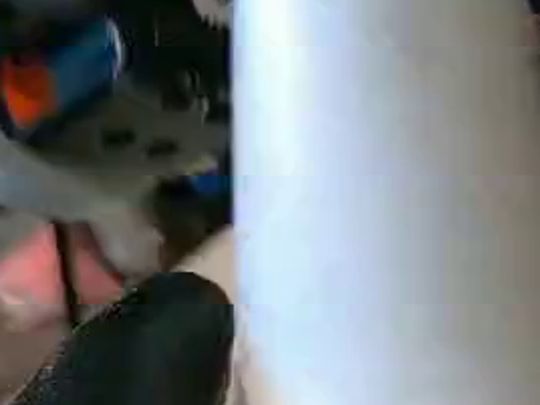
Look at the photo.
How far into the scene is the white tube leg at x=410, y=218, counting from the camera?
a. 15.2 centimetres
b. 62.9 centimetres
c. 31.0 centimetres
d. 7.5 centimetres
d
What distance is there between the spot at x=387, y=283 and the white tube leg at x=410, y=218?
0.7 centimetres
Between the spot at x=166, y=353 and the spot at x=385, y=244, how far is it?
2.6 centimetres
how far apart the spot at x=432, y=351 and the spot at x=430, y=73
3.0 centimetres
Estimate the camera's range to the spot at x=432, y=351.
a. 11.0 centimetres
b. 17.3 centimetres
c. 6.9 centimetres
c
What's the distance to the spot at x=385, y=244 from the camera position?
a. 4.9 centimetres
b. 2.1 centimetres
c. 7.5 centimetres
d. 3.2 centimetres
c
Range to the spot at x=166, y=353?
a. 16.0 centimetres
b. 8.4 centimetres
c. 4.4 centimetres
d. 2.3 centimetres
b
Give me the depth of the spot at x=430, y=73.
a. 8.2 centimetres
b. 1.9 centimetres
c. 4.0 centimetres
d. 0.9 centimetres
a
